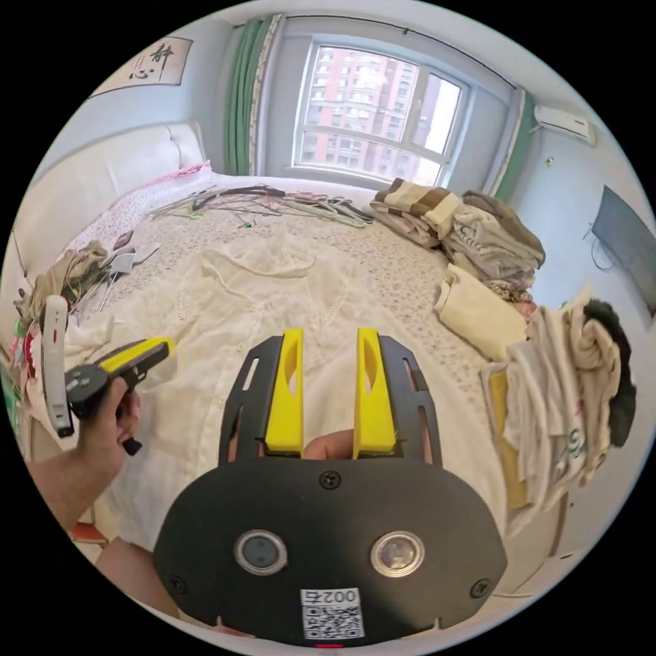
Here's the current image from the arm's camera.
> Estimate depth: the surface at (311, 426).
around 9.6 inches
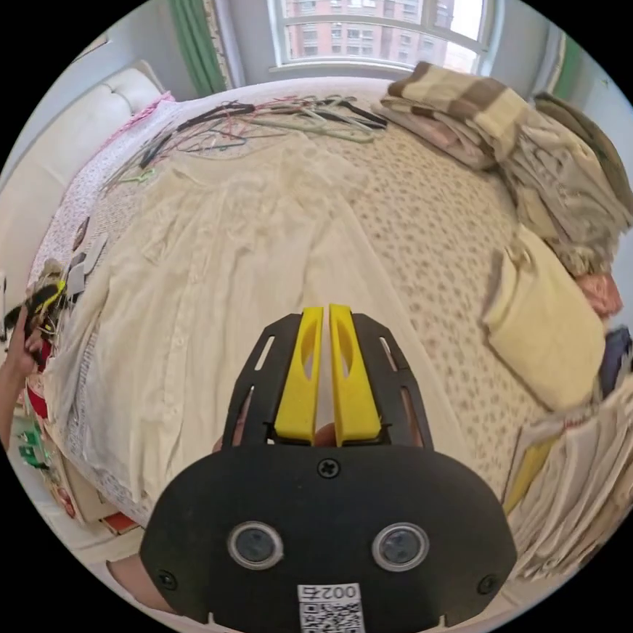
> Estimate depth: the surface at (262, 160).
around 15.6 inches
